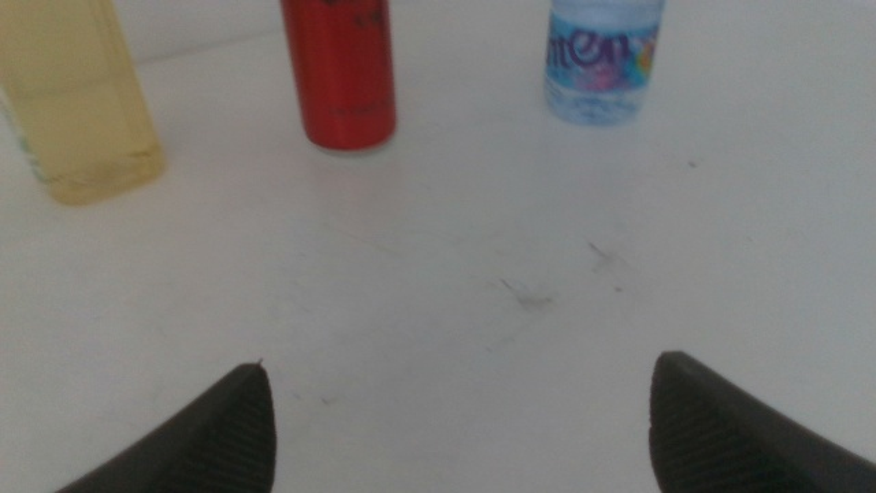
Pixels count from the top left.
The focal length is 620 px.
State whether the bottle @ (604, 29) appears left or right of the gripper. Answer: right
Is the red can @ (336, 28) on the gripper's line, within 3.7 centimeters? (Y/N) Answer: N
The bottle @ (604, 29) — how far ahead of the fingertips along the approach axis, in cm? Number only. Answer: 26.1
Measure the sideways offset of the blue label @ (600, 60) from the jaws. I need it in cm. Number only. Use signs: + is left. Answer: -8.8
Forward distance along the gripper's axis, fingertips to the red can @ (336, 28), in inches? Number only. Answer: 9.3
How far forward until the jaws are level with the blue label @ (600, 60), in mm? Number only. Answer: 265
